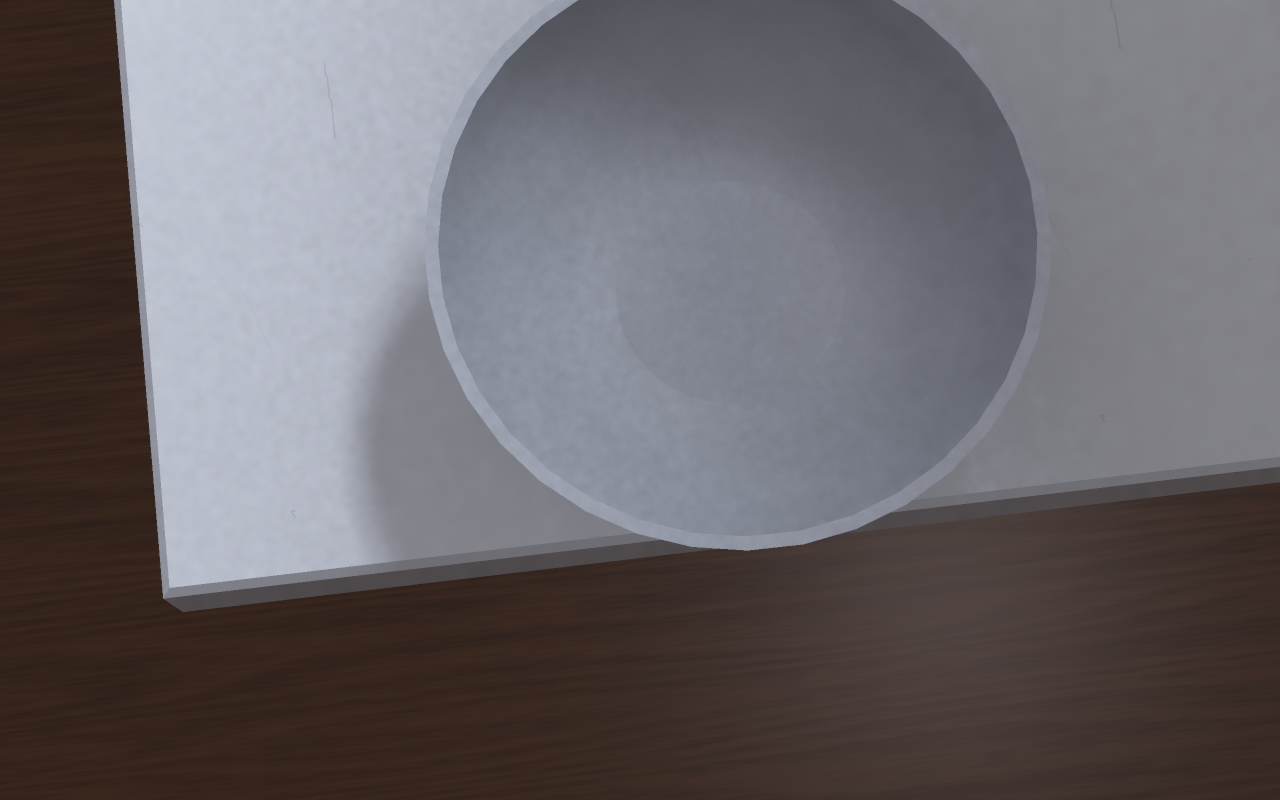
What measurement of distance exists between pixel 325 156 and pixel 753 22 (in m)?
0.107

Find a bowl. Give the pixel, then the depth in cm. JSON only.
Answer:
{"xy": [737, 260], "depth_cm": 59.3}

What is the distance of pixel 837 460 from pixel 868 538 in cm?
65.9

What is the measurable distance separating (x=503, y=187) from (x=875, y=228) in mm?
88

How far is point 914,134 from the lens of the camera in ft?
1.903

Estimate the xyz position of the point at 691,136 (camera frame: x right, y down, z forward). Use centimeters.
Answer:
(1.2, -6.2, 59.6)

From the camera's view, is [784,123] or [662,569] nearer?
[784,123]

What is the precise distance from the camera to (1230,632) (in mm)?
1216

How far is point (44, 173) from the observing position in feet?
4.135

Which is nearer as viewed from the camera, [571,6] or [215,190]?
[571,6]

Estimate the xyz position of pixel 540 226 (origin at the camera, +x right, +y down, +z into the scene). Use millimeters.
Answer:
(-23, -40, 584)

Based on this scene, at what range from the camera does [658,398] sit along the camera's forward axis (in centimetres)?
58.5

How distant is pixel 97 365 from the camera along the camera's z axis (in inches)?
48.86

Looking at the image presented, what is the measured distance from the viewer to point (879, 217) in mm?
591

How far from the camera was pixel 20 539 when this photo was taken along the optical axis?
4.015 feet

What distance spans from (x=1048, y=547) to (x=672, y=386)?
66.9 cm

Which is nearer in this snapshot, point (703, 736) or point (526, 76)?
point (526, 76)

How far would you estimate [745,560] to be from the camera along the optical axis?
4.010 feet
